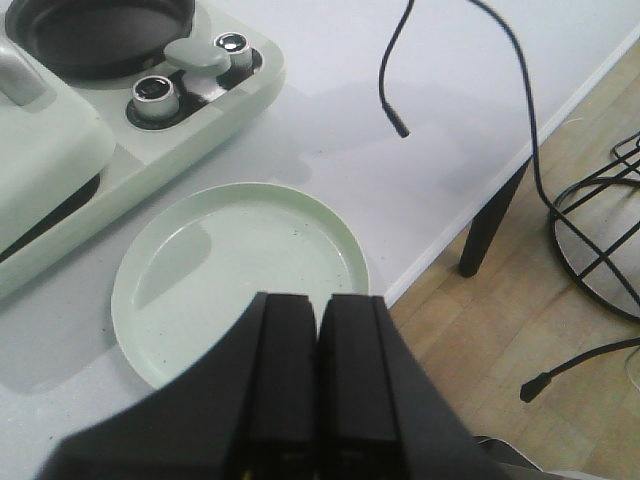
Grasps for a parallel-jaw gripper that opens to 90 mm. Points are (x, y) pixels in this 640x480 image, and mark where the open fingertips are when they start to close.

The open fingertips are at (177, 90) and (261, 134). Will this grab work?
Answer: No

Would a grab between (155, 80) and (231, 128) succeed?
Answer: No

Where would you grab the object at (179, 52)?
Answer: [[159, 62], [237, 103]]

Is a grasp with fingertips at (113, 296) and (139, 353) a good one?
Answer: No

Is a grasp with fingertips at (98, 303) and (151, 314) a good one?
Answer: No

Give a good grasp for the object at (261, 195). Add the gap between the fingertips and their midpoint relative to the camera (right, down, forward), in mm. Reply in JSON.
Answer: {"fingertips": [[220, 176], [224, 226]], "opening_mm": 54, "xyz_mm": [-83, -15, 415]}

